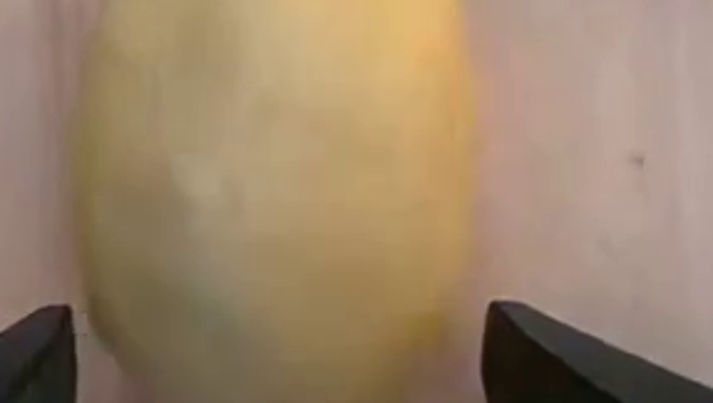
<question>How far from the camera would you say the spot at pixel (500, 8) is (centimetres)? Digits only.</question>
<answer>12.8</answer>
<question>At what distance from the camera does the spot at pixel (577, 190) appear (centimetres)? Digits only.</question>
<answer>12.0</answer>
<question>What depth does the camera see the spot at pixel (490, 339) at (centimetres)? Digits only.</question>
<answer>11.0</answer>
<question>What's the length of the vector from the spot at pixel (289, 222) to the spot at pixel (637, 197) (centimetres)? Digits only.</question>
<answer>5.5</answer>
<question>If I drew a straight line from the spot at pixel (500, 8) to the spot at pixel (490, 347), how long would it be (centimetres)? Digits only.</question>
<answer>5.1</answer>
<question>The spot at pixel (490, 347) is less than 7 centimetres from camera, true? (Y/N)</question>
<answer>N</answer>
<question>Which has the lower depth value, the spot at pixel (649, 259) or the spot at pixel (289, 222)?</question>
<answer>spot at pixel (289, 222)</answer>
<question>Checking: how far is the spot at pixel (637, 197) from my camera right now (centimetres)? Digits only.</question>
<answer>11.8</answer>
